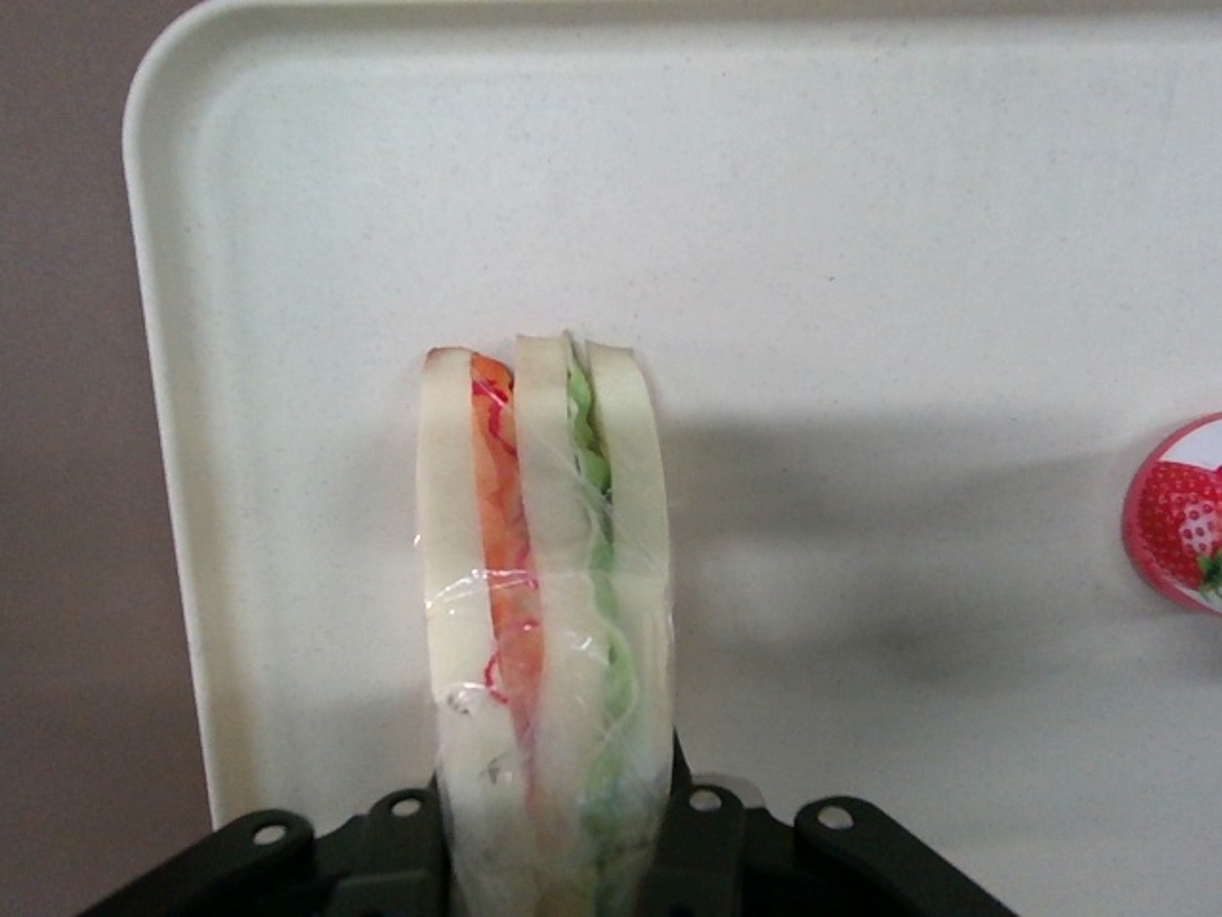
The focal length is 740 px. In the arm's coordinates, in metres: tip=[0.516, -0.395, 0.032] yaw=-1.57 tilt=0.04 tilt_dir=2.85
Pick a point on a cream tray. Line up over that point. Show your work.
Cream tray: at (919, 251)
Spot straight below the gripper: (561, 706)
Error right in the image ≈ 0.083 m
Error up in the image ≈ 0.098 m
Image right, in the arm's axes = (cos(yaw), sin(yaw)) = (cos(-1.57), sin(-1.57)) = (0.001, -1.000)
Image up, in the arm's axes = (-sin(yaw), cos(yaw)) = (1.000, 0.001)
Move = error right × image right + error up × image up = 0.083 × (0.001, -1.000) + 0.098 × (1.000, 0.001) = (0.098, -0.083) m
Goal = tip + move = (0.516, -0.395) + (0.098, -0.083) = (0.614, -0.478) m
Length of the move = √(0.098² + (-0.083)²) = 0.128 m
Already lined up (within 0.02 m)? 0.128 ≥ 0.02, so no
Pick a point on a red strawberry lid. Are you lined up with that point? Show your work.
Red strawberry lid: at (1179, 511)
Spot straight below the gripper: (561, 706)
Error right in the image ≈ 0.142 m
Error up in the image ≈ 0.039 m
Image right, in the arm's axes = (cos(yaw), sin(yaw)) = (cos(-1.57), sin(-1.57)) = (0.001, -1.000)
Image up, in the arm's axes = (-sin(yaw), cos(yaw)) = (1.000, 0.001)
Move = error right × image right + error up × image up = 0.142 × (0.001, -1.000) + 0.039 × (1.000, 0.001) = (0.039, -0.142) m
Goal = tip + move = (0.516, -0.395) + (0.039, -0.142) = (0.555, -0.537) m
Length of the move = √(0.039² + (-0.142)²) = 0.147 m
Lined up (within 0.02 m)? 0.147 ≥ 0.02, so no
